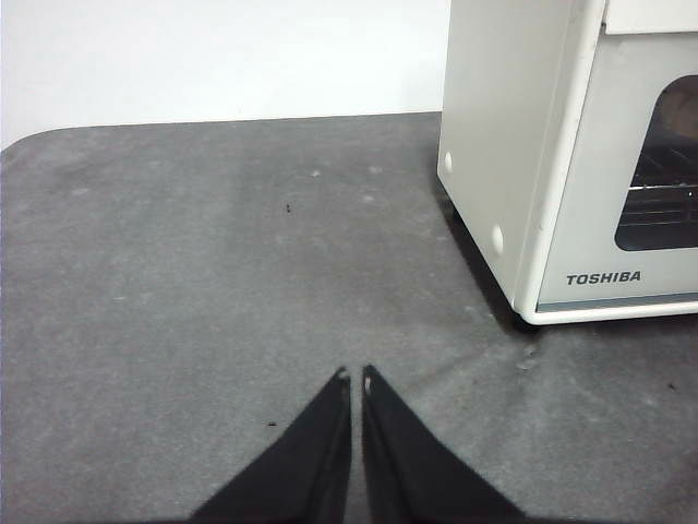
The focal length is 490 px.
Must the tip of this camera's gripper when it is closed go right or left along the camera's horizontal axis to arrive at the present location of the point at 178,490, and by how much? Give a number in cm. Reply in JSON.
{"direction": "left", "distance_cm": 8.2}

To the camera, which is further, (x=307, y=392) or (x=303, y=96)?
(x=303, y=96)

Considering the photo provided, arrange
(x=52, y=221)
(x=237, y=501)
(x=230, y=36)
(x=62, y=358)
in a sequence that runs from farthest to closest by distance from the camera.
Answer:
(x=230, y=36)
(x=52, y=221)
(x=62, y=358)
(x=237, y=501)

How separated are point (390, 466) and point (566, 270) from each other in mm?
217

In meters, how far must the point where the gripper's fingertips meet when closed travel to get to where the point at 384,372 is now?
0.16

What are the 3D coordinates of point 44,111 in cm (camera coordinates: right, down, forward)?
(-41.6, -20.0, 66.0)

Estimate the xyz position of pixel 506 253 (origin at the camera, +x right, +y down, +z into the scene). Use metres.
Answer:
(0.087, -0.005, 0.290)

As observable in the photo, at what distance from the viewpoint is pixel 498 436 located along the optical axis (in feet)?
0.82

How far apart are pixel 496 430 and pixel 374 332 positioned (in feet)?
0.32

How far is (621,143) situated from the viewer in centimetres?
22.4

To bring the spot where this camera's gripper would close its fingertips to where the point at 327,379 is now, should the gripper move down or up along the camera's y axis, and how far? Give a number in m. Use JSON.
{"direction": "down", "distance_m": 0.040}

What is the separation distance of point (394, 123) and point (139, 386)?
19.75 inches

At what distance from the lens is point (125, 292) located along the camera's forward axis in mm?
359

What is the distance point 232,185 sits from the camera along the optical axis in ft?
1.69

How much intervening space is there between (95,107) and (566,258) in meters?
0.65

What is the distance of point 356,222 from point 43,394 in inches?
10.44

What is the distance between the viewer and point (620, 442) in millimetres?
245

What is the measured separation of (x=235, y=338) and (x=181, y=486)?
101 millimetres

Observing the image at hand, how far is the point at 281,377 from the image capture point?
0.937 feet

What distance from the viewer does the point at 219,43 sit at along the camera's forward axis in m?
0.64

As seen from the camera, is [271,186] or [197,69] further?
[197,69]

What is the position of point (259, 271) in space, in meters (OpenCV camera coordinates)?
(-0.075, 0.007, 0.379)

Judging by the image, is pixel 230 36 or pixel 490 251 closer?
pixel 490 251

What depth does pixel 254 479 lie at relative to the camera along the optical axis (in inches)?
2.88

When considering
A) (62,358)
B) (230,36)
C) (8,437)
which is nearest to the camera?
(8,437)

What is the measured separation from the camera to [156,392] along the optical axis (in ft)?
0.91

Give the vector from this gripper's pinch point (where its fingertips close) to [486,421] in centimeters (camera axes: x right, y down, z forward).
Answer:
(6.7, 5.5, 12.4)
